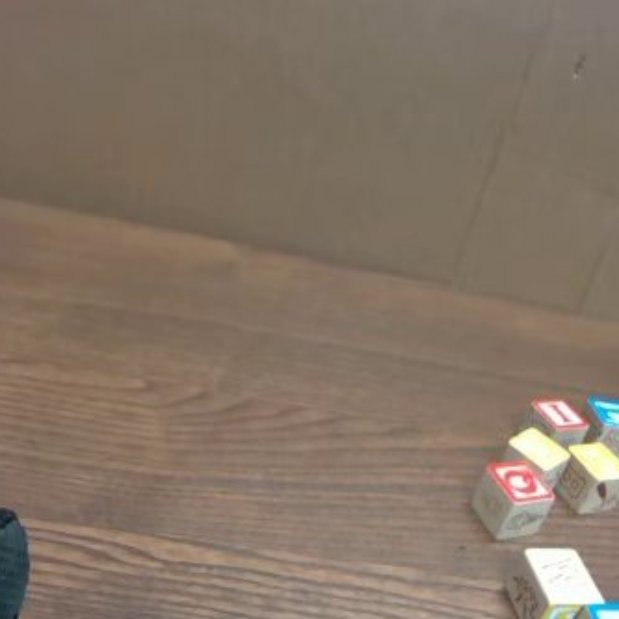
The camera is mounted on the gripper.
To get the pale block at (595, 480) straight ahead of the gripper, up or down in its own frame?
Move down.
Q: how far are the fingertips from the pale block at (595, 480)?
30.9 centimeters, roughly.
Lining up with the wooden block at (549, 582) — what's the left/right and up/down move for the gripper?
10.0 centimeters to the right and 15.7 centimeters down.
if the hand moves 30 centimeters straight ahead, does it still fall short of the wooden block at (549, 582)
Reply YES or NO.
NO
